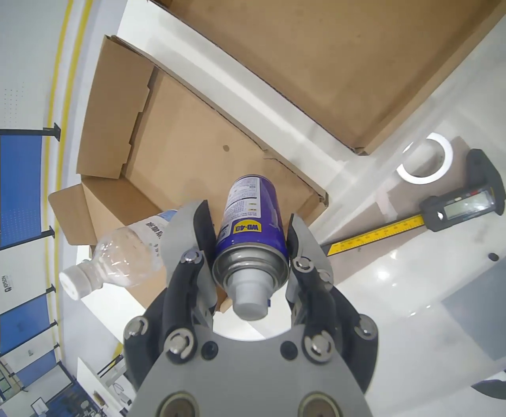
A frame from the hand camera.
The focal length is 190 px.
How much jaw opening does the spray can require?
(A) 41 mm
(B) 74 mm
Answer: A
If I'm looking through this camera, how far away is the spray can?
(A) 100 mm
(B) 191 mm
(C) 28 mm
(D) 53 mm
Answer: A
Any idea how far the cardboard box @ x=157, y=148 is from the spray can @ x=250, y=267?
(A) 146 mm
(B) 286 mm
(C) 562 mm
Answer: B
I'd like the distance from the camera to the cardboard box @ x=157, y=148.
(A) 1920 mm
(B) 559 mm
(C) 1036 mm
(D) 301 mm
Answer: D
